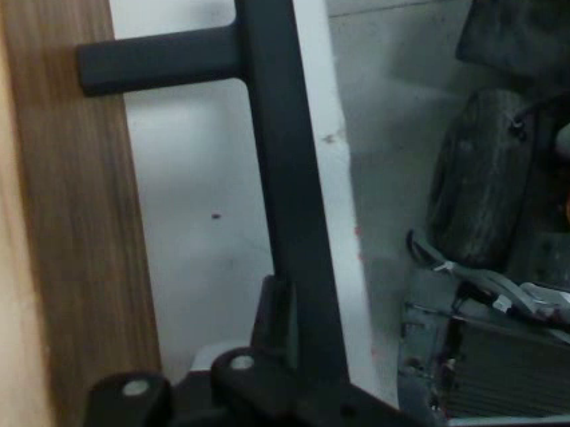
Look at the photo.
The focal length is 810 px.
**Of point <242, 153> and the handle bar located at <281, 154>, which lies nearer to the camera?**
Going with the handle bar located at <281, 154>.

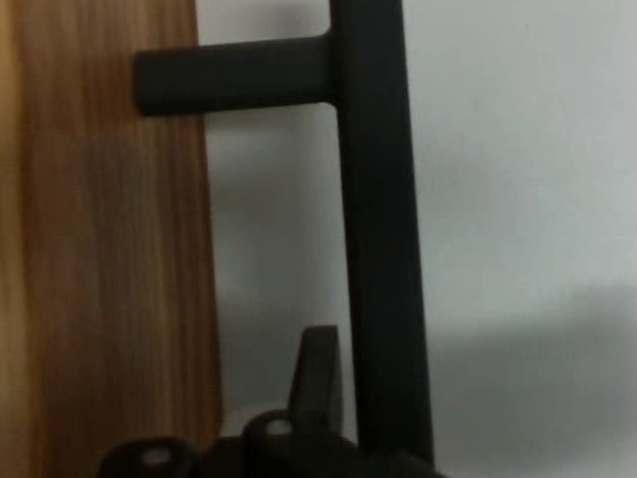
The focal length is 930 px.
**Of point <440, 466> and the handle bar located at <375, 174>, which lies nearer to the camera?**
Going with the handle bar located at <375, 174>.

